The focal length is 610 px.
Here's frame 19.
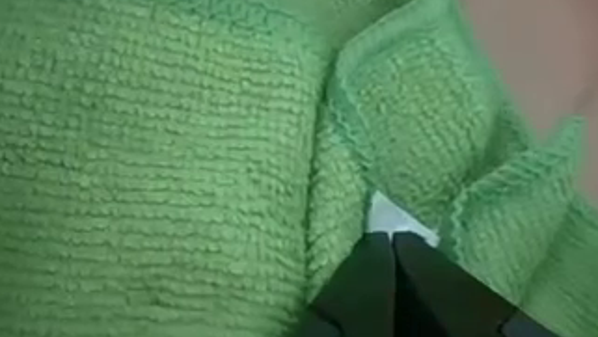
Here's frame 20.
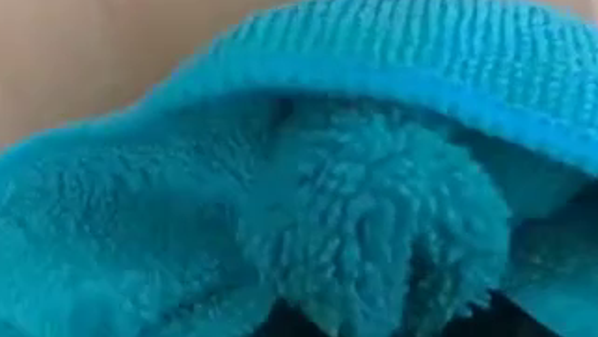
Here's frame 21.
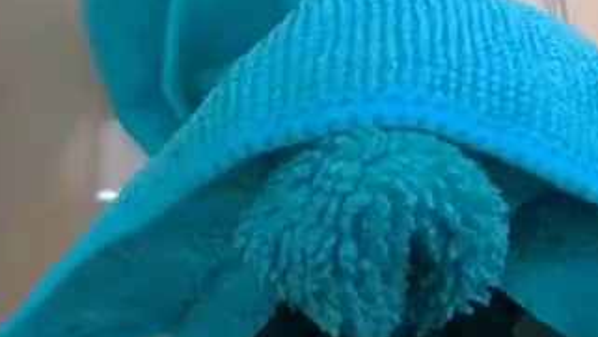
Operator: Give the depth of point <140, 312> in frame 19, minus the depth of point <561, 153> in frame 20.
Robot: 2.8 cm
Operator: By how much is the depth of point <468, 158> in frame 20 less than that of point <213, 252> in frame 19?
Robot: 3.3 cm
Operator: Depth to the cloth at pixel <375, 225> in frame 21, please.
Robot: Approx. 6.6 cm
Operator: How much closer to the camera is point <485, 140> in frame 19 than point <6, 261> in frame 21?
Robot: 6.1 cm
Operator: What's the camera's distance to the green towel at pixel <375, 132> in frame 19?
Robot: Approx. 11.5 cm
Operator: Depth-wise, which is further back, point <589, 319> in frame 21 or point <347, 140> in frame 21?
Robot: Point <589, 319> in frame 21
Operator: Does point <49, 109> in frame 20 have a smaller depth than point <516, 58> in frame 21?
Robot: No
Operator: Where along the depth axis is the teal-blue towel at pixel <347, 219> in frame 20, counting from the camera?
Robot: Approx. 6.8 cm
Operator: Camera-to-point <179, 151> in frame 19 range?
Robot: Approx. 10.5 cm
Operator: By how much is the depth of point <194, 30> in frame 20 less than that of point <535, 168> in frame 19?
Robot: 2.2 cm
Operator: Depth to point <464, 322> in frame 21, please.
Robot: Approx. 7.1 cm
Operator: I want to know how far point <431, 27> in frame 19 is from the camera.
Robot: Approx. 12.2 cm
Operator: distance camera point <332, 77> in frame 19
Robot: Approx. 11.6 cm
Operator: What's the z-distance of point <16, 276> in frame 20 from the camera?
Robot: Approx. 9.6 cm
